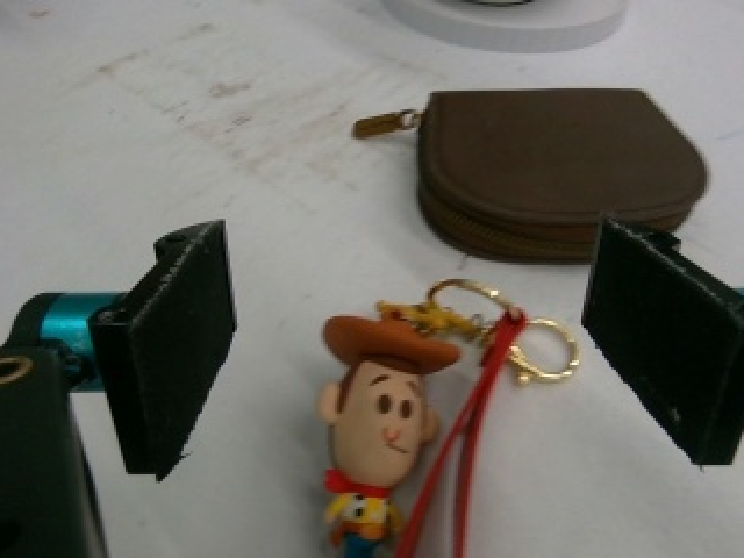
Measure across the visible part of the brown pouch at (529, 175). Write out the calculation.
Actual span: about 10.6 cm
Opposite edges: (420, 178), (706, 172)
Span in the image = sqrt((706 - 420)^2 + (178 - 172)^2) = 286 px
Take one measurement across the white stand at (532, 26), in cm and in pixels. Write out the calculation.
Actual span: about 12.6 cm
Opposite edges: (412, 26), (617, 26)
Span in the image = 617 - 412 = 205 px
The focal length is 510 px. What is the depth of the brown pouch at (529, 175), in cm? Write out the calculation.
Distance = focal length * actual span / span in the image = 510 * 10.6 / 286 = 18.9 cm
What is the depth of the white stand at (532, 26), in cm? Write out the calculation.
Distance = focal length * actual span / span in the image = 510 * 12.6 / 205 = 31.3 cm
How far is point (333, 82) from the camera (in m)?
0.271
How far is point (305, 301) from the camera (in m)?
0.179
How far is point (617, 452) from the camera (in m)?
0.147
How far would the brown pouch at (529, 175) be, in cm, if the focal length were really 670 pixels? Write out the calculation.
Distance = focal length * actual span / span in the image = 670 * 10.6 / 286 = 24.8 cm
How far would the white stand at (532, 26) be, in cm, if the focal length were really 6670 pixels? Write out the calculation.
Distance = focal length * actual span / span in the image = 6670 * 12.6 / 205 = 410.0 cm
